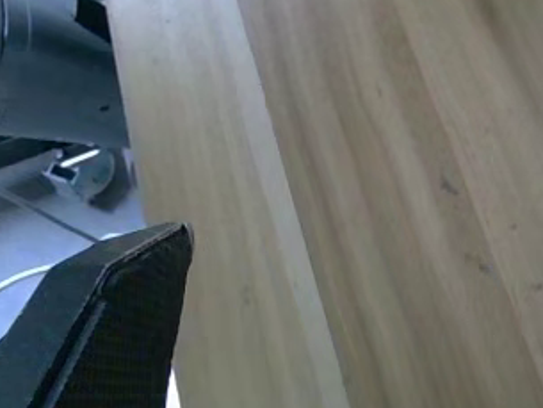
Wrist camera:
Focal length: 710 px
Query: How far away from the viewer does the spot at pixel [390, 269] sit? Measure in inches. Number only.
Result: 8.3
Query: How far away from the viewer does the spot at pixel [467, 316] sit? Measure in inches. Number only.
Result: 7.8
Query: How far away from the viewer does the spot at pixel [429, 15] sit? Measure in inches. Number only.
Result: 9.3
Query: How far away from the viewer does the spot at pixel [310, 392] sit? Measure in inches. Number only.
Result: 8.1
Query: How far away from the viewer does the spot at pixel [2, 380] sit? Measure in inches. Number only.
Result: 2.7
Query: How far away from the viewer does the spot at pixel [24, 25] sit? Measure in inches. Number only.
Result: 14.8
